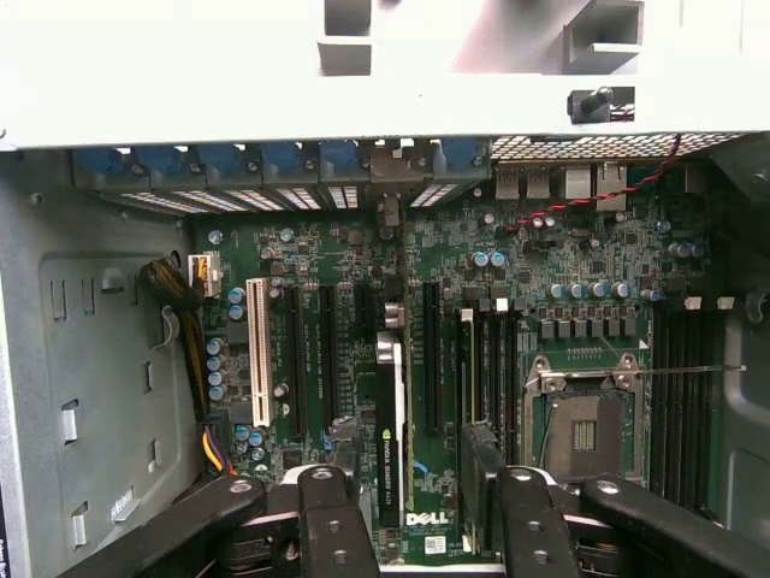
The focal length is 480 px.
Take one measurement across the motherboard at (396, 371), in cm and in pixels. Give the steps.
Physical size ≈ 27.6 cm
Opposite edges: (209, 389), (660, 347)
Size in the image = √((660 - 209)² + (389 - 347)²) = 453 px
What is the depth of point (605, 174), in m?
0.256
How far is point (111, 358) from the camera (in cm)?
19.3
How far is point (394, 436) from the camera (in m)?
0.217
